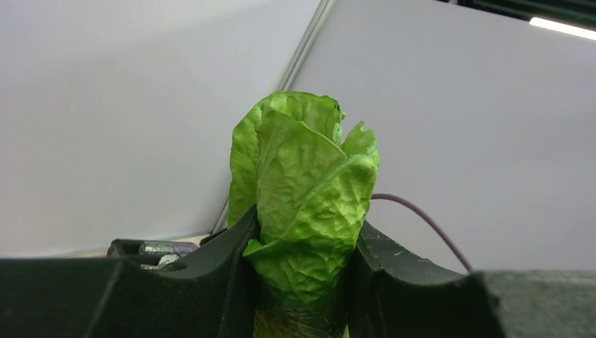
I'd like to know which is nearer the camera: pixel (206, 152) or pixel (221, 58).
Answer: pixel (221, 58)
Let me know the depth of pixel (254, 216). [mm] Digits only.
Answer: 119
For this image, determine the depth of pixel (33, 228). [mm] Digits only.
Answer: 575
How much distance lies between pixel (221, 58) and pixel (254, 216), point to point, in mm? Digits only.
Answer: 719
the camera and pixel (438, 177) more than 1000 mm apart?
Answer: nope
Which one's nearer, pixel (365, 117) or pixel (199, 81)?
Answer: pixel (199, 81)
